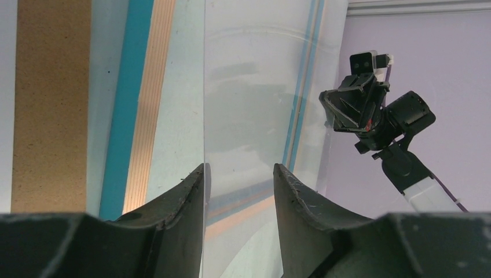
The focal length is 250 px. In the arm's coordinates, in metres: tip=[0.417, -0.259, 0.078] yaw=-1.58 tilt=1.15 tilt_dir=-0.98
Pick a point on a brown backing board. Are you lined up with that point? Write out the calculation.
Brown backing board: pixel (53, 20)
Where the gripper would land, going straight down: (163, 150)
Gap right in the image ≈ -0.055 m
Gap up in the image ≈ 0.080 m
Image right, in the arm's axes = (cos(yaw), sin(yaw)) = (cos(-1.58), sin(-1.58)) = (-0.009, -1.000)
Image up, in the arm's axes = (-sin(yaw), cos(yaw)) = (1.000, -0.009)
Move = gap right · image right + gap up · image up = -0.055 · (-0.009, -1.000) + 0.080 · (1.000, -0.009) = (0.080, 0.054) m
Goal = tip + move = (0.417, -0.259) + (0.080, 0.054) = (0.497, -0.205) m
Distance to move = √(0.080² + 0.054²) = 0.097 m
Lined up (within 0.02 m)? 0.097 ≥ 0.02, so no
